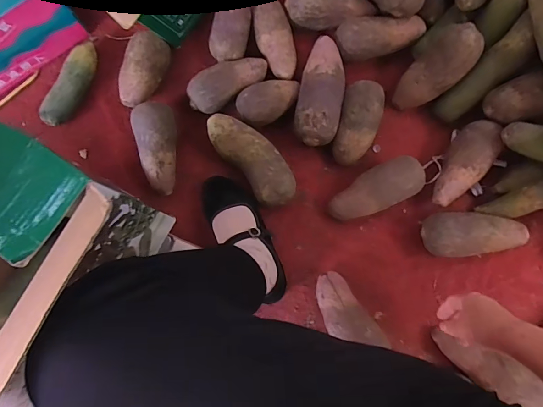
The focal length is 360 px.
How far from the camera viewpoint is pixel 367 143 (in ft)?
2.111

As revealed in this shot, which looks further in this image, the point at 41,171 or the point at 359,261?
the point at 359,261

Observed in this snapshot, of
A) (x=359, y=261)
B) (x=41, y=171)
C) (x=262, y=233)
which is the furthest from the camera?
(x=359, y=261)

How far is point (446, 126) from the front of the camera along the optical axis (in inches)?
26.58

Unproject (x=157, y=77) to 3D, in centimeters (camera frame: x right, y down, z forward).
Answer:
(-21.4, -23.4, 66.6)

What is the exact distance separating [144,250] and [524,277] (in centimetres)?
63.2

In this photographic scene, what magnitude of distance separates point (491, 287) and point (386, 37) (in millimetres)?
470

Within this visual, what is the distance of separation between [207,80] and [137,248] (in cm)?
33.2

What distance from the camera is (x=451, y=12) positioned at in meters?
0.669

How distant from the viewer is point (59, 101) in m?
0.661

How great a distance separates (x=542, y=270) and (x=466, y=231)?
0.583ft

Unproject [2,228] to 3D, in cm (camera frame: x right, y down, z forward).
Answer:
(-22.4, 2.1, 28.8)

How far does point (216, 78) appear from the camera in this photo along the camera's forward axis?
0.644m

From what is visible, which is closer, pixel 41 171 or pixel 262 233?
pixel 41 171

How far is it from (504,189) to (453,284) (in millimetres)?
185

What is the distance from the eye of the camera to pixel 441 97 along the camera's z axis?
26.14 inches

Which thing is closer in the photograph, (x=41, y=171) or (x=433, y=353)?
(x=41, y=171)

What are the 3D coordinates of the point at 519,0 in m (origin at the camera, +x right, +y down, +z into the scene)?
(0.390, -0.321, 0.598)

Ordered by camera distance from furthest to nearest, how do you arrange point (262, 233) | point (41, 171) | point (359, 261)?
point (359, 261) → point (262, 233) → point (41, 171)

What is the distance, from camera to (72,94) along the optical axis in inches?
26.39

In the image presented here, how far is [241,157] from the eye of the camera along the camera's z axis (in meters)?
0.613

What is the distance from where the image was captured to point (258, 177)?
0.605 m

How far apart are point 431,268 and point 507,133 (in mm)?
248
